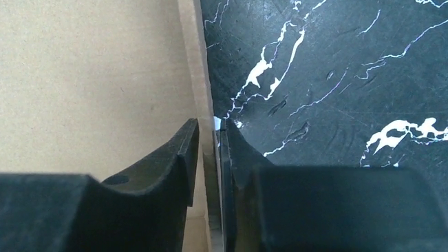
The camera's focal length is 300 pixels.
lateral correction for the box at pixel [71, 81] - Left.
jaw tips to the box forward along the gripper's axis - 3 centimetres.
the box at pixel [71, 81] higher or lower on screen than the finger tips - Higher.
